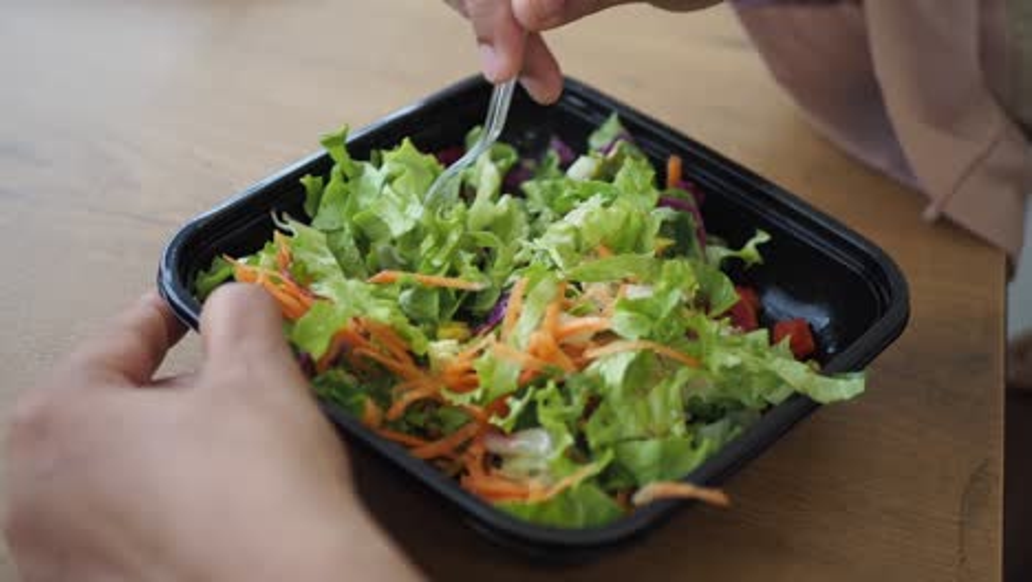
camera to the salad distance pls Approximately 55.8 cm
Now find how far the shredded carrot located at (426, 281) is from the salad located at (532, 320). Approximately 4.2 cm
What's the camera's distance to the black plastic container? Approximately 64.0 cm
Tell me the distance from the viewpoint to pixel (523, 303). Approximately 56.5 cm
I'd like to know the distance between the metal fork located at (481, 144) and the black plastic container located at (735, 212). Approximately 9.5 cm
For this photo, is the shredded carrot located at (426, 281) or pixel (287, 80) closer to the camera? The shredded carrot located at (426, 281)
